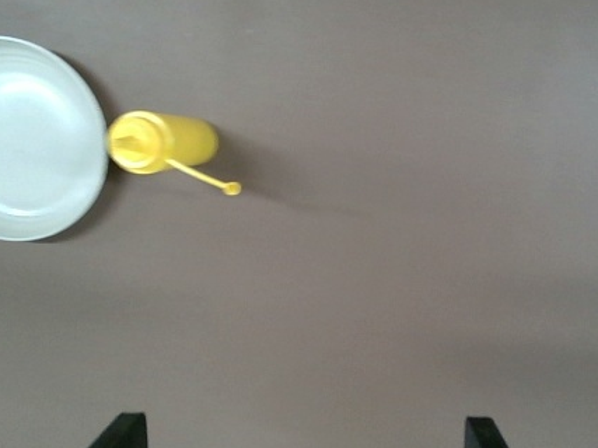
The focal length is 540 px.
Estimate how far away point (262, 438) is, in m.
0.605
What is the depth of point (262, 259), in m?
0.565
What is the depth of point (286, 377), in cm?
59.0
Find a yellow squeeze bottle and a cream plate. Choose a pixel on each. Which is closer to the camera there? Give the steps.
Yellow squeeze bottle: at (163, 144), depth ≈ 41.6 cm
Cream plate: at (6, 136), depth ≈ 54.3 cm
Depths: 41.6 < 54.3
Answer: yellow squeeze bottle
